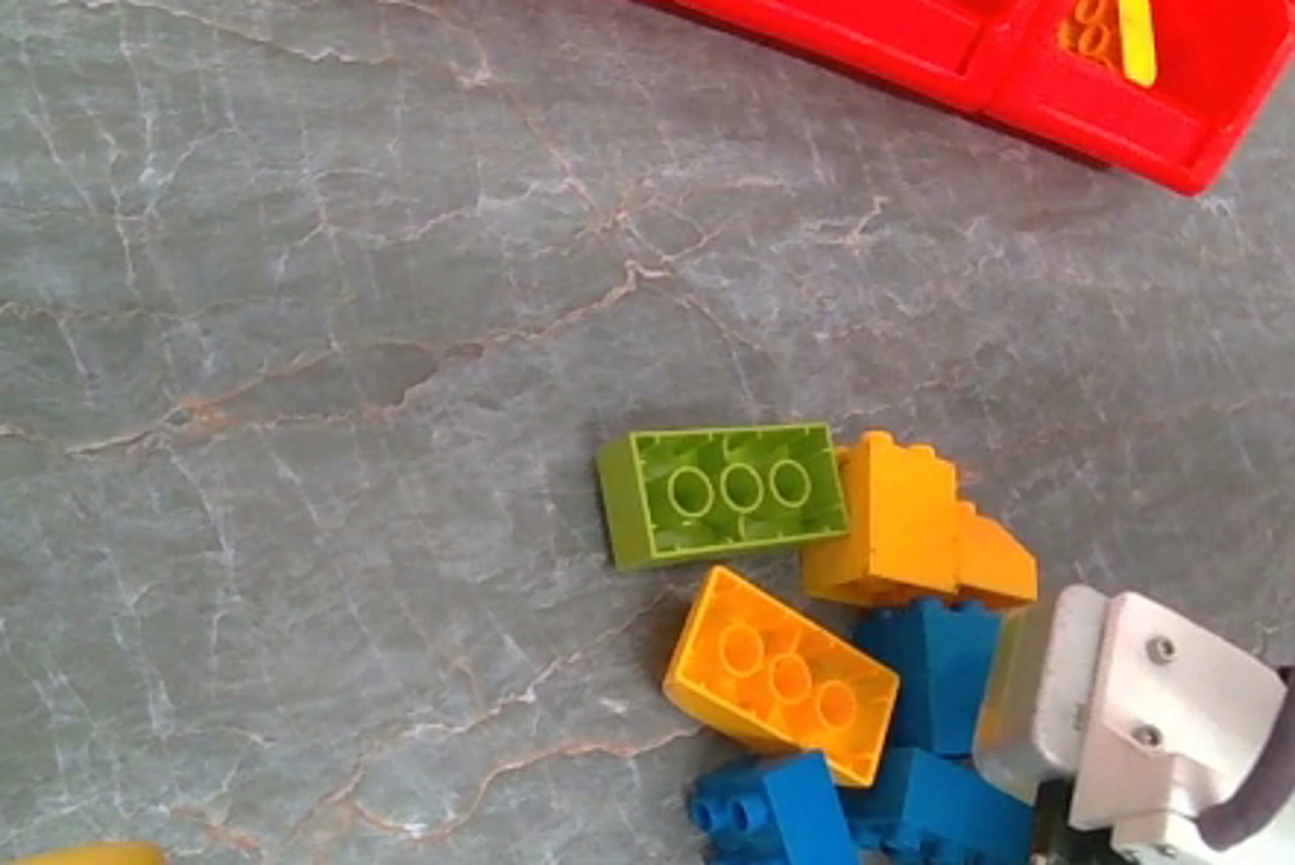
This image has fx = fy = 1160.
A horizontal scan of the image sees the blue lego at x=930, y=816 before the green lego at x=710, y=494. At which edge, left or right, does the scan finish?
Left

If this shot were displayed unmirrored, unlike a selfie preview, is the green lego at x=710, y=494 on the left or right of the blue lego at x=930, y=816?
Left

